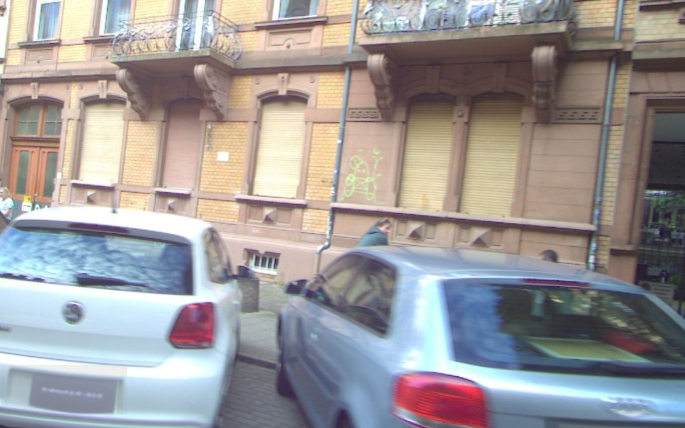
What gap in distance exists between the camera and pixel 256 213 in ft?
43.2

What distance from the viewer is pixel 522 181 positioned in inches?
429

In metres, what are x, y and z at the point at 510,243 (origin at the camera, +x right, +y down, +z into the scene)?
(2.85, 0.50, 10.90)

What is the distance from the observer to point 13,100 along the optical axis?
54.7 feet

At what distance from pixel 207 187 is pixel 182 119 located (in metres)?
1.95

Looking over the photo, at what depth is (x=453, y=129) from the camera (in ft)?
38.3

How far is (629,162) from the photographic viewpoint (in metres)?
10.5

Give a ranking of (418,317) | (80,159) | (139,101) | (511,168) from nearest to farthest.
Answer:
(418,317)
(511,168)
(139,101)
(80,159)

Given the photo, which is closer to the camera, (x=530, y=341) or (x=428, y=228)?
(x=530, y=341)

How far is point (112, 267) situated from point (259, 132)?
404 inches

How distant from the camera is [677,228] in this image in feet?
116

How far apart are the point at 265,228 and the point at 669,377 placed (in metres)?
10.9

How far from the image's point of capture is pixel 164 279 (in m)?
3.33

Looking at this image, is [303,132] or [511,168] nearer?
[511,168]

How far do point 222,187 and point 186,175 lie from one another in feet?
4.08

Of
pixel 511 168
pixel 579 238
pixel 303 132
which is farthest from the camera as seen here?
pixel 303 132

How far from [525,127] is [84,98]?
11091mm

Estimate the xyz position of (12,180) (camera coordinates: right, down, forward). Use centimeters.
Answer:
(-988, -100, 1690)

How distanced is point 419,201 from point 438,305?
9255 mm

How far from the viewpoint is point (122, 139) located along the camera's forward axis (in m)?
15.0

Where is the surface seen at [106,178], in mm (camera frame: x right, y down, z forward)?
(-6243, -916, 15245)

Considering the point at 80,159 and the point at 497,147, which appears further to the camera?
the point at 80,159

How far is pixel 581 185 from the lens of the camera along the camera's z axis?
10.6m
